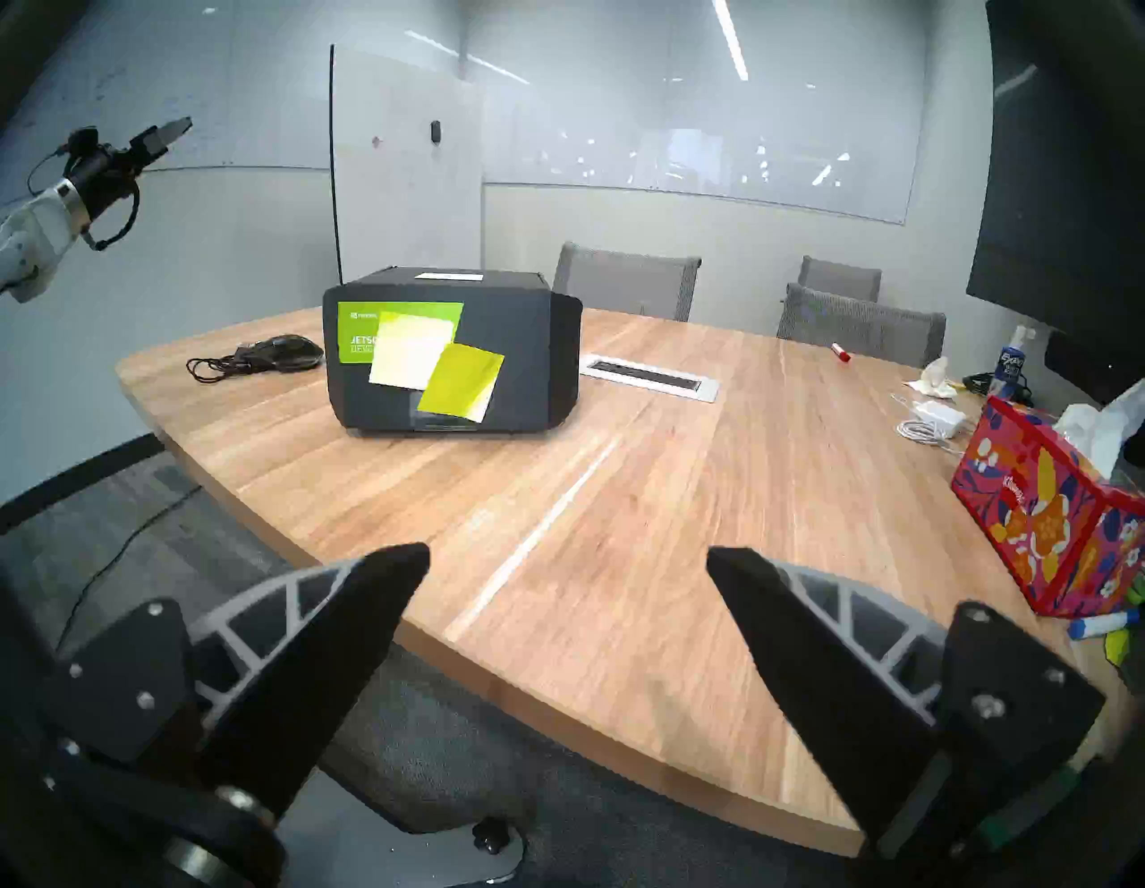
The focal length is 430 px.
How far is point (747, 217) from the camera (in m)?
2.485
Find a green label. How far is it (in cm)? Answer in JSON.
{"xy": [355, 316], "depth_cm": 43.6}
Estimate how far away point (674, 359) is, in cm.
83.9
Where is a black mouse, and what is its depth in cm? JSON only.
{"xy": [288, 352], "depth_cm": 63.2}
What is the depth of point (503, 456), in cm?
45.5
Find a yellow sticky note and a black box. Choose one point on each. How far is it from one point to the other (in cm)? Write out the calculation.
Yellow sticky note: at (463, 380), depth ≈ 45.1 cm
Black box: at (515, 319), depth ≈ 45.4 cm
Gap in the image plane ≈ 8.4 cm
Depth gap = 45.4 − 45.1 = 0.3 cm
Straight-line distance = √(gap in the image plane² + depth gap²) = √(8.4² + 0.3²) = 8.4 cm
